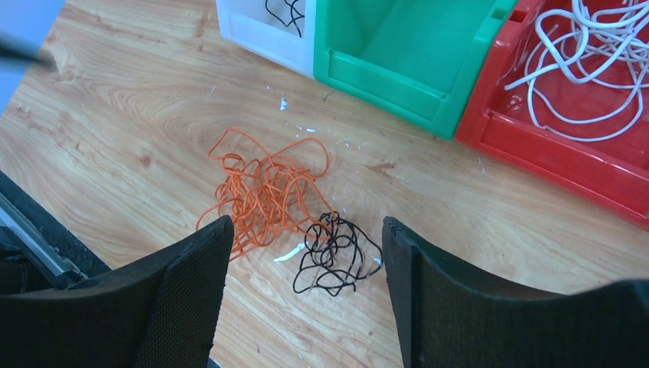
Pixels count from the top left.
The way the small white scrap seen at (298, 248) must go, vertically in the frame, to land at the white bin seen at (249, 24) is up.
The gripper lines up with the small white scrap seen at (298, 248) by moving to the left.
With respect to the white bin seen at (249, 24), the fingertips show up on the right side of the frame.
